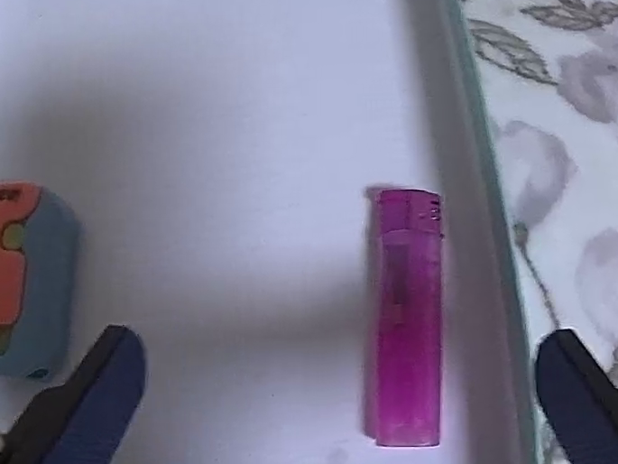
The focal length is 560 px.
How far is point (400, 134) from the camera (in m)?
0.197
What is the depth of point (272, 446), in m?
0.158
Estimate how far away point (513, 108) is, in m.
0.201
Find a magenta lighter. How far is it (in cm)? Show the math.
Location: (407, 217)
Endpoints: (378, 317), (441, 319)
Apparent size = √((441 − 378)² + (319 − 317)²) = 63 px
Real size ≈ 1.9 cm
Depth = focal length × real size ÷ apparent size = 560 × 1.9 ÷ 63 = 16.9 cm
